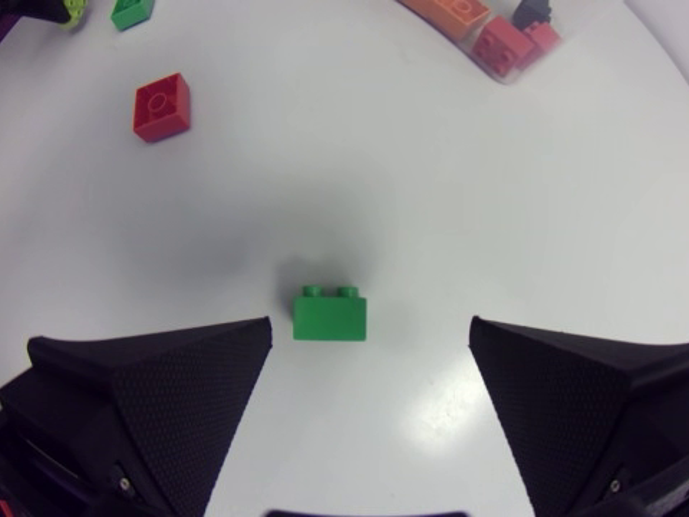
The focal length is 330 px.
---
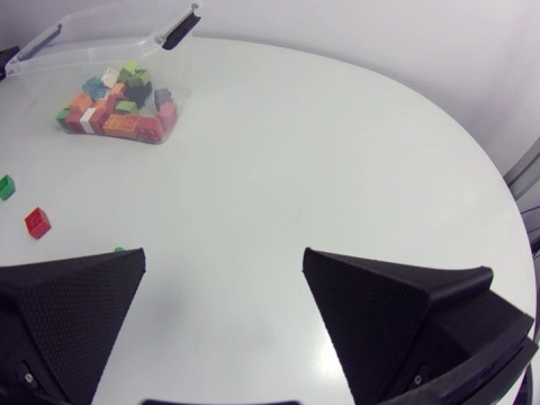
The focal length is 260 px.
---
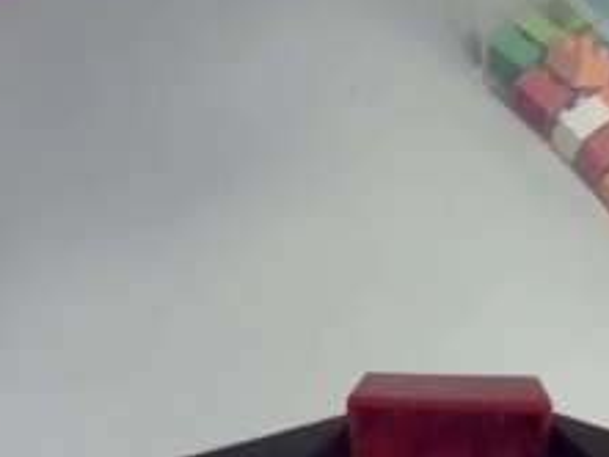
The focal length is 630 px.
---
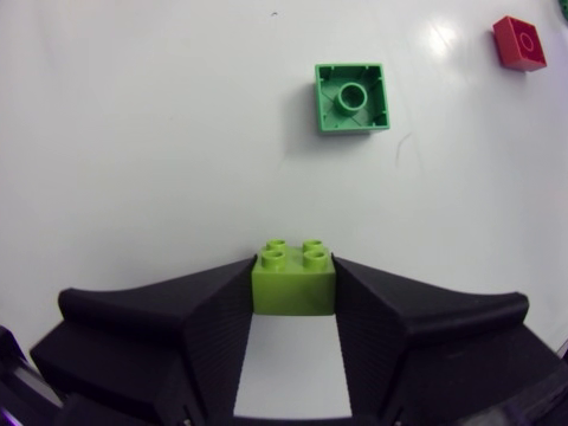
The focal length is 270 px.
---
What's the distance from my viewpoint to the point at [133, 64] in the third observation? About 46.2 centimeters.
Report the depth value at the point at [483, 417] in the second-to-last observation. About 8.8 centimeters.
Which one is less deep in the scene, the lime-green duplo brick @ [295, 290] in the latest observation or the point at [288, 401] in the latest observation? The lime-green duplo brick @ [295, 290] in the latest observation.
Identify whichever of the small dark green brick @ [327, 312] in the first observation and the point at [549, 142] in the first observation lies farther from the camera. The point at [549, 142] in the first observation.
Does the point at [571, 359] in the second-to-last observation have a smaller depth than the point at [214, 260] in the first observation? No.
